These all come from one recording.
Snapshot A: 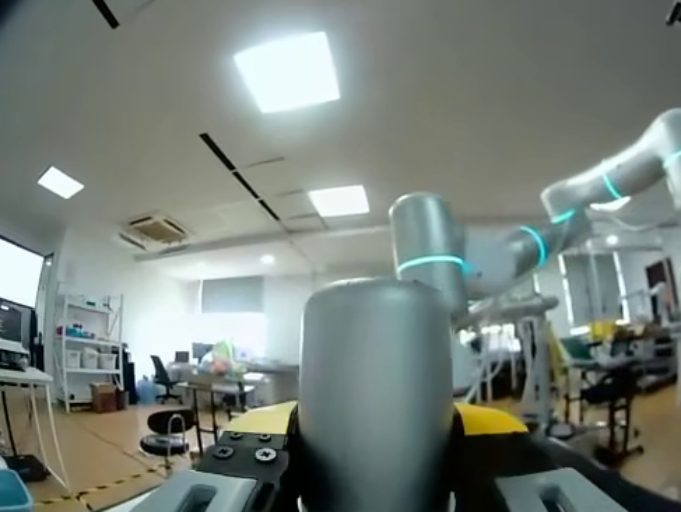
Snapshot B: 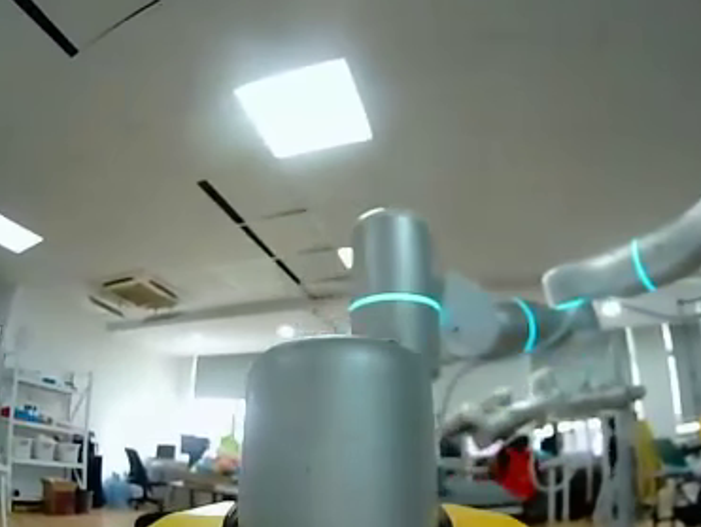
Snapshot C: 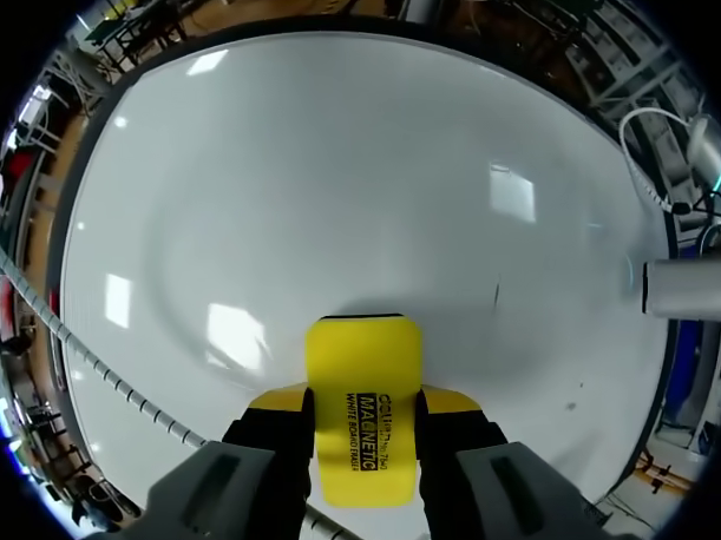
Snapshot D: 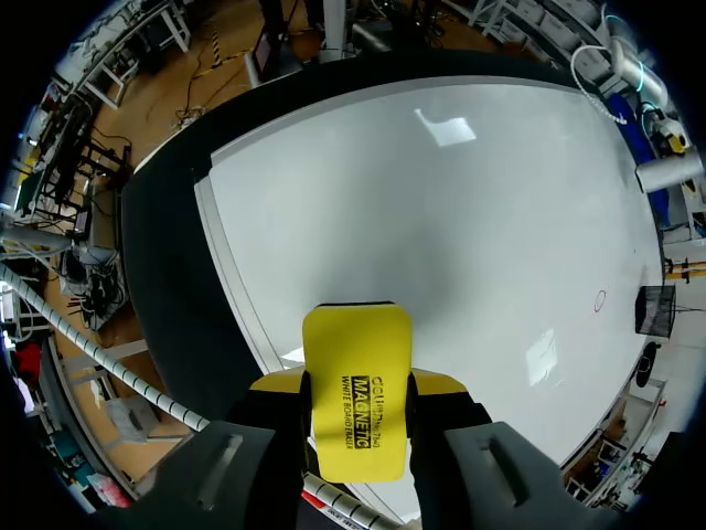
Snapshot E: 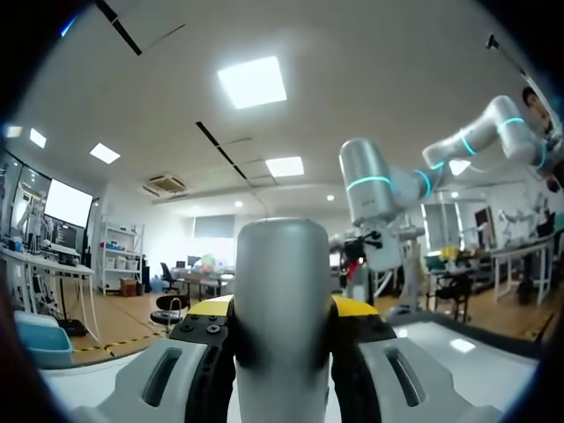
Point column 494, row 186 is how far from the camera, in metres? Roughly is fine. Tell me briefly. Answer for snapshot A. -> About 3.0 meters from the camera.
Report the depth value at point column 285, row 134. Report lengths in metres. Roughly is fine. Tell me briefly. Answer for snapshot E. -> 2.4 meters from the camera.
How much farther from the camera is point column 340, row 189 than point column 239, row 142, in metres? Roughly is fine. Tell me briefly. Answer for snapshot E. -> About 1.5 meters.
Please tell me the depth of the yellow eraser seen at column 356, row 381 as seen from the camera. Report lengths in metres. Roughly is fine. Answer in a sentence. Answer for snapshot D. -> Its depth is about 0.1 meters.
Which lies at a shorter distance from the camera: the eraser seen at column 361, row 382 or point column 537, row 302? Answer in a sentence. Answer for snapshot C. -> The eraser seen at column 361, row 382 is in front.
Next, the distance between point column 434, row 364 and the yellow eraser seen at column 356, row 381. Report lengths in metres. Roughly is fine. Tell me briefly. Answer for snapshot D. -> Roughly 0.1 meters.
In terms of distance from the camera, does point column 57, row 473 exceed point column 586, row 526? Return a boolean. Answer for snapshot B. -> true
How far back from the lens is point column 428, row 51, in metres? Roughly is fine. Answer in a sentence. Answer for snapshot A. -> The depth is 1.5 meters.
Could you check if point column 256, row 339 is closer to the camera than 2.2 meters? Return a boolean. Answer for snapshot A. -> false
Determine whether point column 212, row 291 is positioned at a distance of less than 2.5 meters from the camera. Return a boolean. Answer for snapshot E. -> false
